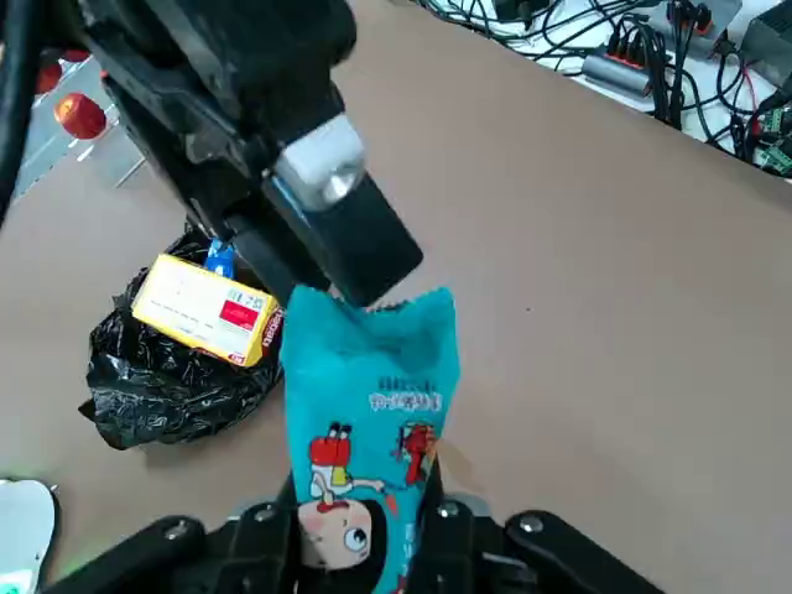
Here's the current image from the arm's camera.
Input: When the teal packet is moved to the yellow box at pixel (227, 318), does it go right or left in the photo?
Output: Left.
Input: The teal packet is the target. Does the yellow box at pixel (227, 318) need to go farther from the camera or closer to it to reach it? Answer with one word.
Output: Closer.
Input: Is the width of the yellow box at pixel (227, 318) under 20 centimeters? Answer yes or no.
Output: Yes.
